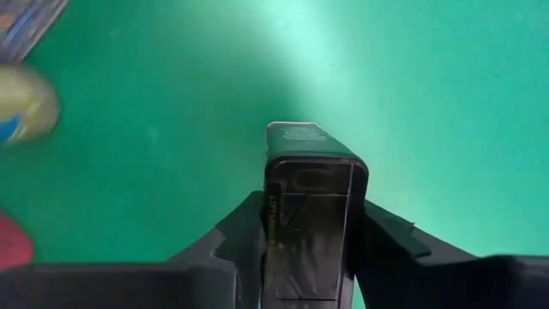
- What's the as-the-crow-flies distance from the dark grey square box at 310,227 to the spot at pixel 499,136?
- Roughly 187 mm
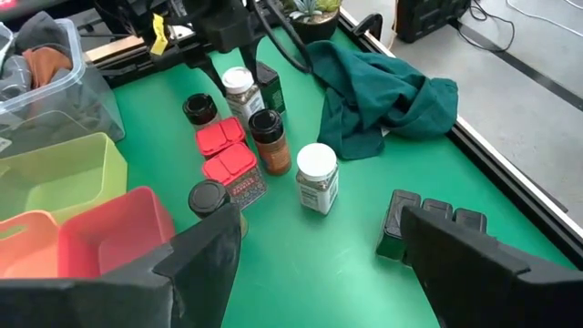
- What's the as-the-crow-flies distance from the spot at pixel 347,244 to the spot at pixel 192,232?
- Roughly 340 mm
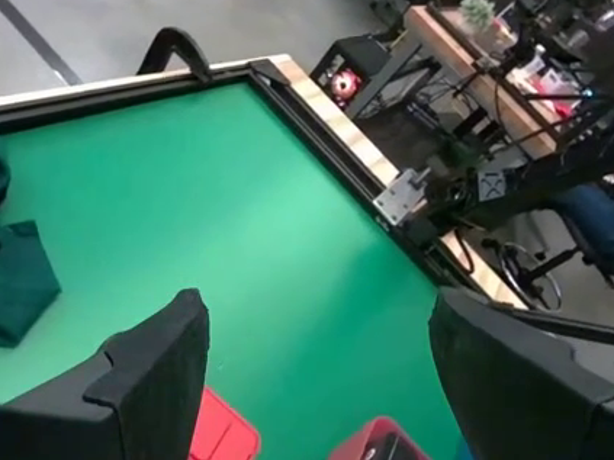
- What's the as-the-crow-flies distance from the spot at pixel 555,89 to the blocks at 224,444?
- Roughly 2462 mm
